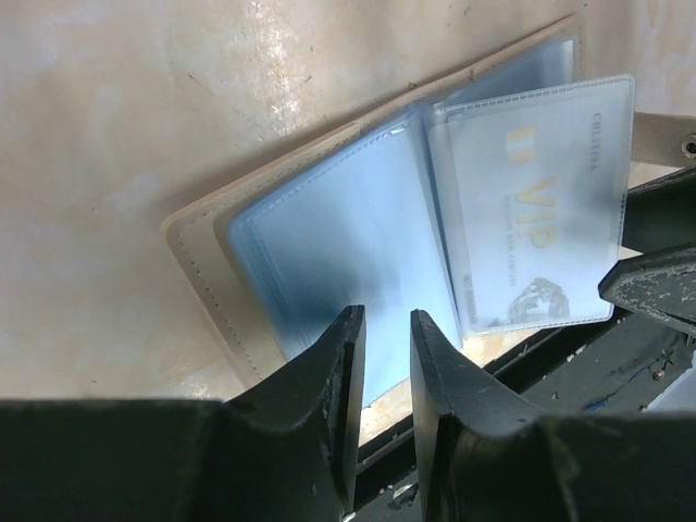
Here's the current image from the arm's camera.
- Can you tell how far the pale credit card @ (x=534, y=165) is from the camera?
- The pale credit card @ (x=534, y=165) sits about 0.15 metres away.
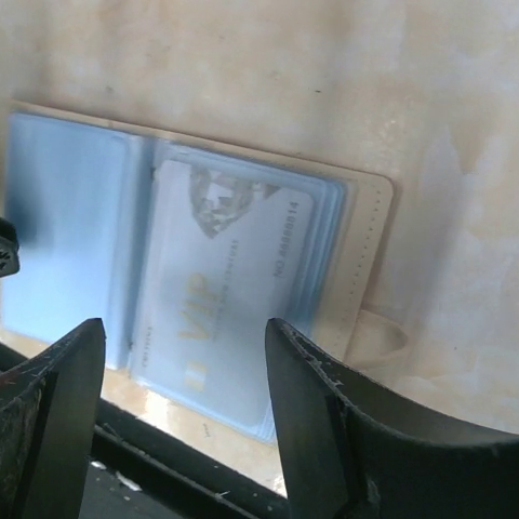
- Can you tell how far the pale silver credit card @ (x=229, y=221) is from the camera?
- The pale silver credit card @ (x=229, y=221) sits about 0.16 metres away.
